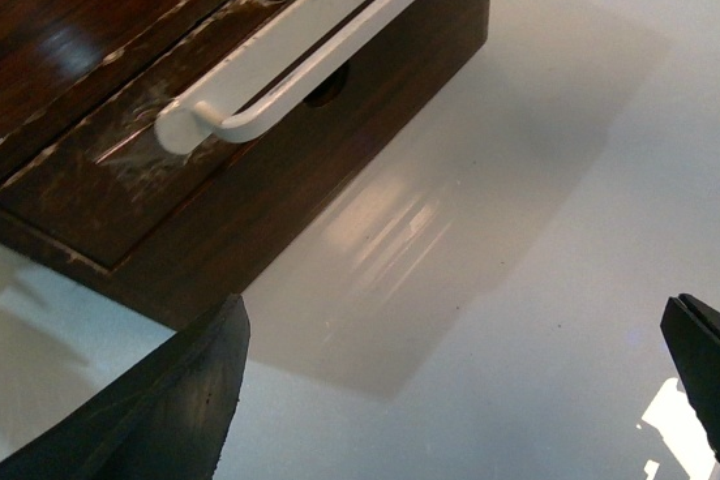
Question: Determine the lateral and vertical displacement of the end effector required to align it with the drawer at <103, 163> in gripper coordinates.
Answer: left by 14.1 cm, down by 2.9 cm

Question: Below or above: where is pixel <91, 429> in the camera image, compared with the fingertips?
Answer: below

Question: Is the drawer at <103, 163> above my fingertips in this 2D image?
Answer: yes

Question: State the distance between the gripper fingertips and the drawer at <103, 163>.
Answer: ~19.4 cm

